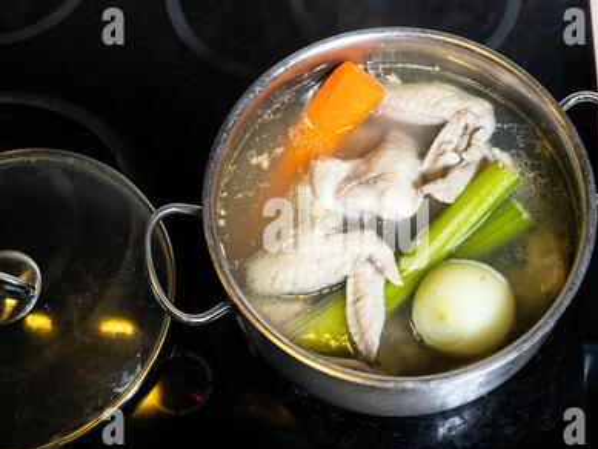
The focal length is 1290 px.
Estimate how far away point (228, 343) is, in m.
0.828
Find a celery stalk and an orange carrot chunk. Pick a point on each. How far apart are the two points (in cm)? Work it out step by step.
Celery stalk: pixel (412, 263), depth ≈ 79.2 cm
Orange carrot chunk: pixel (328, 122), depth ≈ 84.2 cm
Difference in the image plane ≈ 10.6 cm
Depth difference = 84.2 - 79.2 = 5.0 cm
Distance = √(difference in the image plane² + depth difference²) = √(10.6² + 5.0²) = 11.7 cm
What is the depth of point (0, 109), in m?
0.893
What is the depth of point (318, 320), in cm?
78.5
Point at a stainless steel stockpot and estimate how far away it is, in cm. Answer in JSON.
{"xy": [460, 65], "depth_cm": 83.2}
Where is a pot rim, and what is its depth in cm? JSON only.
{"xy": [374, 377], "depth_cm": 70.4}
